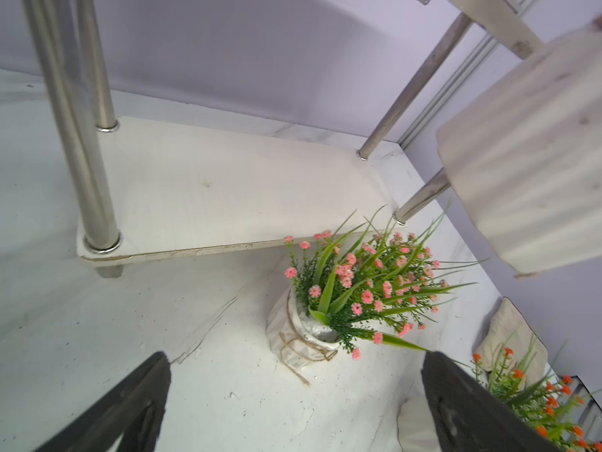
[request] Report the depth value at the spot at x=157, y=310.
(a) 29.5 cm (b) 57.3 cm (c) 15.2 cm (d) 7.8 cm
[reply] a
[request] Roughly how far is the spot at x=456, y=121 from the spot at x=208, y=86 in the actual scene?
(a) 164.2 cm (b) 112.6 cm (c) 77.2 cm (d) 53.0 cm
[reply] d
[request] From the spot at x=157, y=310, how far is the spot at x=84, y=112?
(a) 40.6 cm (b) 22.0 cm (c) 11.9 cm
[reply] b
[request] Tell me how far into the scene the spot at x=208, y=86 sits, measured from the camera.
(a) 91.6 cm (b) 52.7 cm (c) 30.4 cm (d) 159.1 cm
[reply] b
